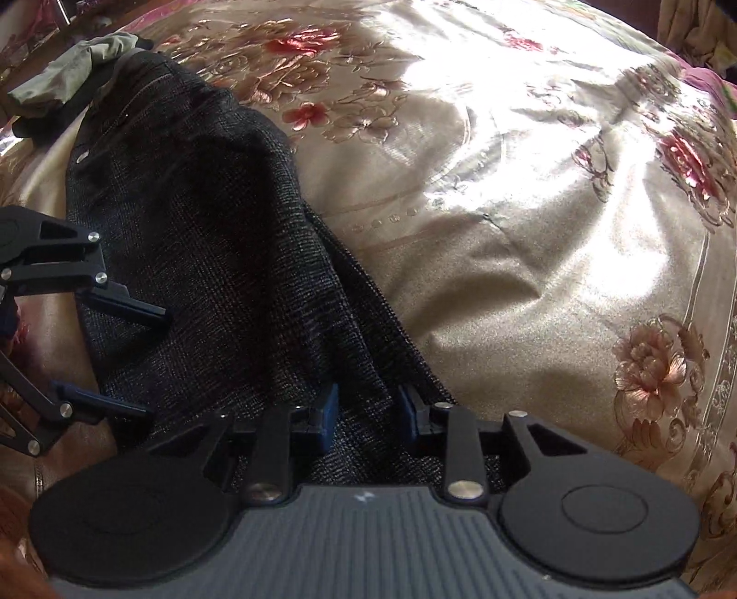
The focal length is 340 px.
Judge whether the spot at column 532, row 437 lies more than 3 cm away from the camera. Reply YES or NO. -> YES.
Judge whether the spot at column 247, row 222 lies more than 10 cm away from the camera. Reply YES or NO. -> YES.
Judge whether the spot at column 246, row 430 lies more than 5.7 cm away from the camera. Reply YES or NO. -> YES.
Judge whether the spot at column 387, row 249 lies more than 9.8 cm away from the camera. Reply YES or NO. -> YES.
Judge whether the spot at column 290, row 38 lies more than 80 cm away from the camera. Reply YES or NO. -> NO.
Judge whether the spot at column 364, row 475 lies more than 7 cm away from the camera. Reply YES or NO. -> YES.
